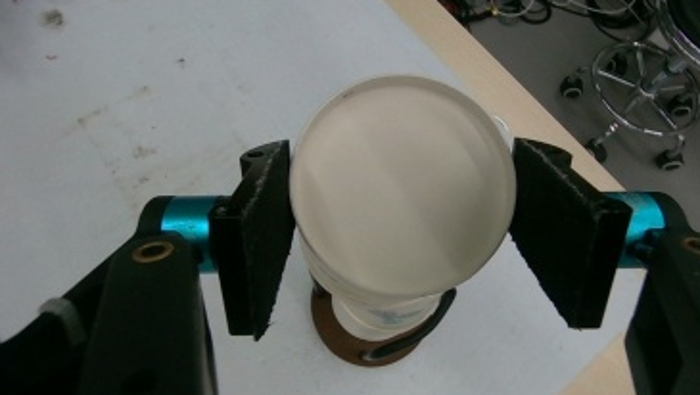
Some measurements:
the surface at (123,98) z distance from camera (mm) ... 445
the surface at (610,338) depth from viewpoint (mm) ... 371
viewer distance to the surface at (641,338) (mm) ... 70
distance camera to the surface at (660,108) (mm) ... 1125
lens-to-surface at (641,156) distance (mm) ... 1219
